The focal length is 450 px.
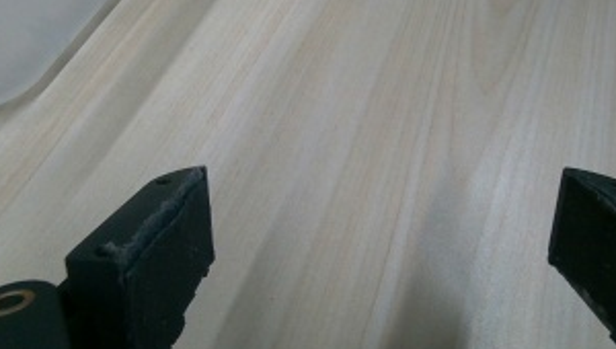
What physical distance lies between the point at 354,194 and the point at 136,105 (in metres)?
0.076

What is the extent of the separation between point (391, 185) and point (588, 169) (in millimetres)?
71

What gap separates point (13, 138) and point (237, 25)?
0.265 feet

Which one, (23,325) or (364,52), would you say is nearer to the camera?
(23,325)

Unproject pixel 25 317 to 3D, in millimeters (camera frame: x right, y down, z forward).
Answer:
(-36, 18, 60)

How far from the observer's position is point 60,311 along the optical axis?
6.2 centimetres

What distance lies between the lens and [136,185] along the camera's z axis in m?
0.137

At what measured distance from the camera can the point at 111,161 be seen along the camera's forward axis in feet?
0.460

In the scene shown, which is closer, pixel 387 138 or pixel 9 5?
pixel 9 5

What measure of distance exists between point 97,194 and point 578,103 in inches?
6.62

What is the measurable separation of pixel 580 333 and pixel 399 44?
0.114m

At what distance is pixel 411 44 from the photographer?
0.167 m

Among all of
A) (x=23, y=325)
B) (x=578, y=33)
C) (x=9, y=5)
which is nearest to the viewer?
(x=23, y=325)

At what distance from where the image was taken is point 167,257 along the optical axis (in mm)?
76

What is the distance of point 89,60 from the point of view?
156 mm

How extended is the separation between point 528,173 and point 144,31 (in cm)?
14.3

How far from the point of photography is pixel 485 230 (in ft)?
0.445

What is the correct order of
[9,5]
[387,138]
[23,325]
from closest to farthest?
[23,325] < [9,5] < [387,138]

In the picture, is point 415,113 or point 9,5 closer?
point 9,5

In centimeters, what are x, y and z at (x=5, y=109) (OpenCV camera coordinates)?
(-9.4, -2.0, 14.6)

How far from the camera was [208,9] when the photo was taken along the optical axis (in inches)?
6.64

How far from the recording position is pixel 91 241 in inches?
2.70

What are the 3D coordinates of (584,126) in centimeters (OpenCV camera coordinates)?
(10.1, -1.8, 15.5)
